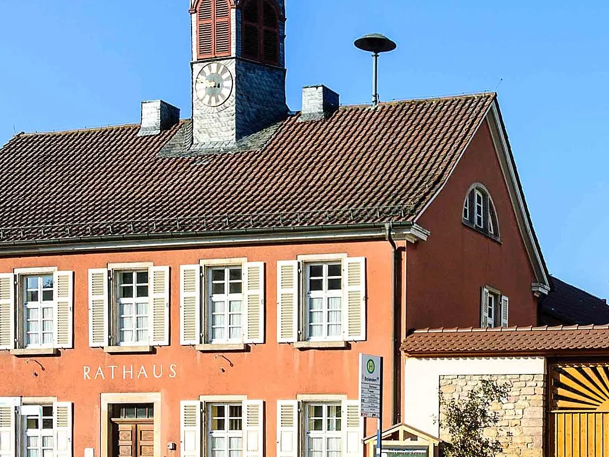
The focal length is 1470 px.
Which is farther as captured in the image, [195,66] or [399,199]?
[195,66]

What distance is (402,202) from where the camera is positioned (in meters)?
28.1

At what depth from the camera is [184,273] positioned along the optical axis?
97.6 ft

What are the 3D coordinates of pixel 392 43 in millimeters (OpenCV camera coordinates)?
(2108, -4409, 35058)

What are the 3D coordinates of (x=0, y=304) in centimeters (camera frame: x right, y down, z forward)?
(-648, 162, 3171)

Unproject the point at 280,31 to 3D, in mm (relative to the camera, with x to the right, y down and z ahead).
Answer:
(-547, -4552, 34002)

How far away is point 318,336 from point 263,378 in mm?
1393

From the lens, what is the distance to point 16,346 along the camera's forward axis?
31.5 metres

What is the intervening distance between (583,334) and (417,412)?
11.6ft

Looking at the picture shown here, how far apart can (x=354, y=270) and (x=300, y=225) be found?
137 centimetres

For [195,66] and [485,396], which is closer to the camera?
[485,396]

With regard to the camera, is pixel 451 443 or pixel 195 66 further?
pixel 195 66

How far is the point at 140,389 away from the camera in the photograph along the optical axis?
30.0m

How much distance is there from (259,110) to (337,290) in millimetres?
6460

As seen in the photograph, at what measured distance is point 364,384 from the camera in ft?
77.4

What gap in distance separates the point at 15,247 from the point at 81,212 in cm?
156

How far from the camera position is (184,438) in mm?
29438

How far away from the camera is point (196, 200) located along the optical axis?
30683mm

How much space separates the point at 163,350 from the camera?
29.8m

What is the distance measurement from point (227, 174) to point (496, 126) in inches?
241

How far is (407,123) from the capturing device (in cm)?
3148
